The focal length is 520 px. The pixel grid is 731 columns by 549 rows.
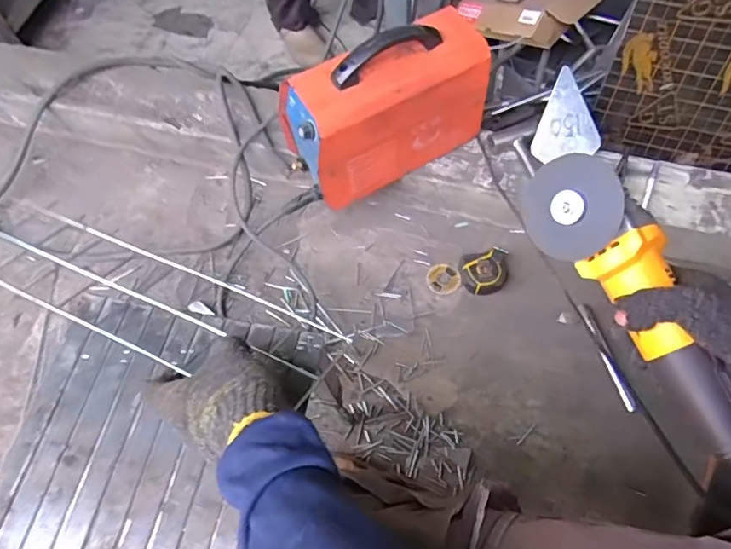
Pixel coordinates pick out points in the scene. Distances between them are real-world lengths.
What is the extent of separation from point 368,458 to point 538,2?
3.949ft

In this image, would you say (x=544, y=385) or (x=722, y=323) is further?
(x=544, y=385)

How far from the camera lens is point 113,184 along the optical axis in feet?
3.685

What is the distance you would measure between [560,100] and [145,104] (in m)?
0.814

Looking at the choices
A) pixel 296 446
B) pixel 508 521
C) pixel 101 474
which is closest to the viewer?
pixel 296 446

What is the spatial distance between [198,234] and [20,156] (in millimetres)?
473

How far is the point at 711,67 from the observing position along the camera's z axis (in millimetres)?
878

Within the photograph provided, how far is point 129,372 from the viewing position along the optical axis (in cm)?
50.3

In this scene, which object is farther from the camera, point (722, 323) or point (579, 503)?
point (579, 503)

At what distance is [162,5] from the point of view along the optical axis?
6.126ft

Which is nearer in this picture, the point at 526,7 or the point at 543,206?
the point at 543,206

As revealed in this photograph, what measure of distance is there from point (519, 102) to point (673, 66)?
39.2 cm

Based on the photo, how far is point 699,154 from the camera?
0.986 metres

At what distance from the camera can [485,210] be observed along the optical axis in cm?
98.1

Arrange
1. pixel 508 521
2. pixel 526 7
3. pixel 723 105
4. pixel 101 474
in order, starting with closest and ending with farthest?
pixel 508 521 → pixel 101 474 → pixel 723 105 → pixel 526 7

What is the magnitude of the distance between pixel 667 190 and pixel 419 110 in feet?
1.548

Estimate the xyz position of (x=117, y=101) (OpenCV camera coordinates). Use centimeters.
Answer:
(-50.1, -35.0, 108.5)

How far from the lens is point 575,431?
0.825 m

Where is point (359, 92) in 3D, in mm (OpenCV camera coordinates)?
(-7, -275, 790)

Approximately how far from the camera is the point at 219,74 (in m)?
1.095

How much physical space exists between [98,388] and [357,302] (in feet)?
1.716

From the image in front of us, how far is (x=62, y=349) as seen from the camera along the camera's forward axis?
52.2 centimetres

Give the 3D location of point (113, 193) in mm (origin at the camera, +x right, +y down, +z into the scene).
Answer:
(-525, -168, 1112)
